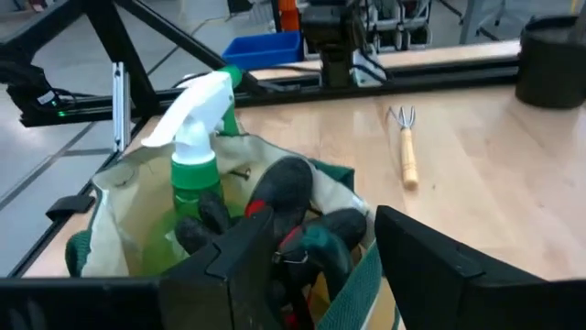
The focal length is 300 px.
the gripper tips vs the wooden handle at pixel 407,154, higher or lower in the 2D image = lower
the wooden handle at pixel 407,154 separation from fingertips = 29.7 centimeters
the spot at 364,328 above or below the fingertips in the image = below
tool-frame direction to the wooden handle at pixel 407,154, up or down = down
